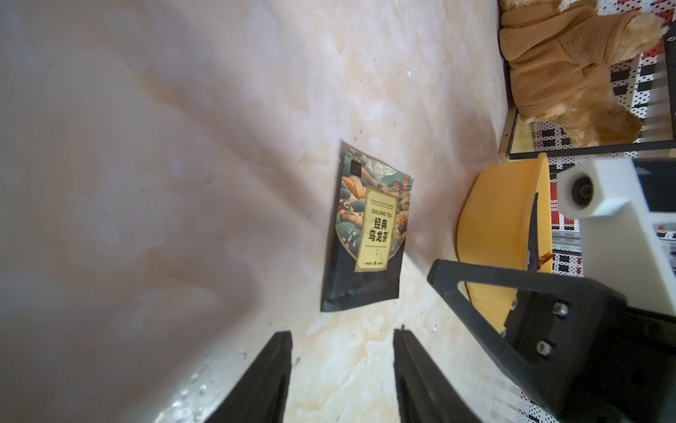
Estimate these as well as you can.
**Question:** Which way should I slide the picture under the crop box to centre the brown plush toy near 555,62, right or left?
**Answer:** left

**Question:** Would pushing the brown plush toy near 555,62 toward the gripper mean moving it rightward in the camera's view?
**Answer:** no

